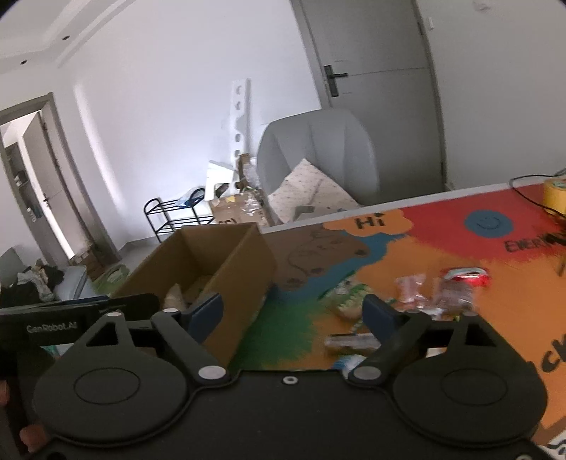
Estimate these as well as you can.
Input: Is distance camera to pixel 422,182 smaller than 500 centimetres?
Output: yep
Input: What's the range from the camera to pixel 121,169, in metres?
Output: roughly 2.110 metres
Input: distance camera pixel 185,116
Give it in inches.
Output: roughly 70.8 inches
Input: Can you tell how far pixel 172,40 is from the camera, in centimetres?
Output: roughly 148.3 centimetres
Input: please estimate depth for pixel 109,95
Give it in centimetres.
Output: roughly 172.9 centimetres
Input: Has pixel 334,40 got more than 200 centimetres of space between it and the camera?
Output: nope
